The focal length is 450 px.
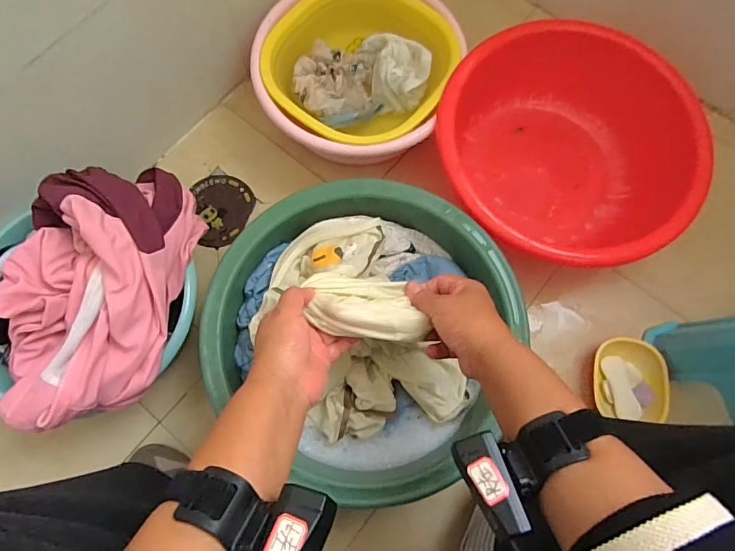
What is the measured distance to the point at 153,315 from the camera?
495 mm

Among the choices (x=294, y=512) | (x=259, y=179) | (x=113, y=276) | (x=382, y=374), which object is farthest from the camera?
(x=259, y=179)

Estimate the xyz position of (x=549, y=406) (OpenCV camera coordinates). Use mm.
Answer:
(128, 93, 325)

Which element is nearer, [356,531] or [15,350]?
[15,350]

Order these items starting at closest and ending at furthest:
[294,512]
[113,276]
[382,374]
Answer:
[294,512], [113,276], [382,374]

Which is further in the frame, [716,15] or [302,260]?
[716,15]

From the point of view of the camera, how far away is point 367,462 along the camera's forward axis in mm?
532

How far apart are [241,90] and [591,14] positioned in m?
0.66

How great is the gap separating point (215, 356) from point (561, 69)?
701 mm

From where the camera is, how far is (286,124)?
0.64m

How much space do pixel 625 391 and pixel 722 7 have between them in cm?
62.3

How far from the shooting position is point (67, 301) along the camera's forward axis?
473 millimetres

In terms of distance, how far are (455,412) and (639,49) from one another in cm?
57.7

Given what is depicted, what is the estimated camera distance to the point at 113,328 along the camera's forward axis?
467 millimetres

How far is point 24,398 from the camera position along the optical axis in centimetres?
46.1

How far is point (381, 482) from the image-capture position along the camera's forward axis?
1.618ft

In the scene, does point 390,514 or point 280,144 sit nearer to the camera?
point 390,514

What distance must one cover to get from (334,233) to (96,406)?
33.2 cm

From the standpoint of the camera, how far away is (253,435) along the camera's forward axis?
0.30 m

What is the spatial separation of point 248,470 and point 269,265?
326 millimetres

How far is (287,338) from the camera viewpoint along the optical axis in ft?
1.18

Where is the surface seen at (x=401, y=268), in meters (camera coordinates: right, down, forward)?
(0.044, -0.009, 0.604)

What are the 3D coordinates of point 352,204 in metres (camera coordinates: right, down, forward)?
(-0.023, -0.099, 0.633)
